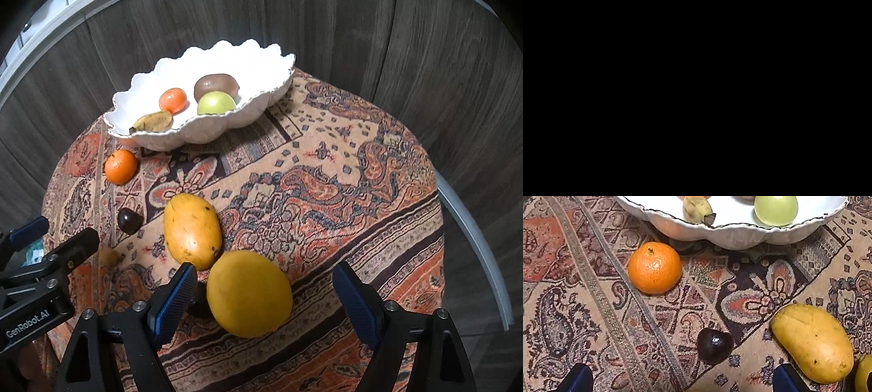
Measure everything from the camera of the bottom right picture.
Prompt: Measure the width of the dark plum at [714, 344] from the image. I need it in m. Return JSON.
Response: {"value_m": 0.027}

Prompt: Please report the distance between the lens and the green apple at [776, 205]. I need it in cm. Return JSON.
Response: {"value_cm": 22.4}

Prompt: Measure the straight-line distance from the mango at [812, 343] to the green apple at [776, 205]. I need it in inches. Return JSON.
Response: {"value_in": 5.7}

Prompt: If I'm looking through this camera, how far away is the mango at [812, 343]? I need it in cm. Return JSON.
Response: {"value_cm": 15.7}

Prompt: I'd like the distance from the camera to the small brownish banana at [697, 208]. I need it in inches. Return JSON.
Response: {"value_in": 7.6}

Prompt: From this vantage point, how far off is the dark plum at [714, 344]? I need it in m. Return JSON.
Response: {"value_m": 0.174}

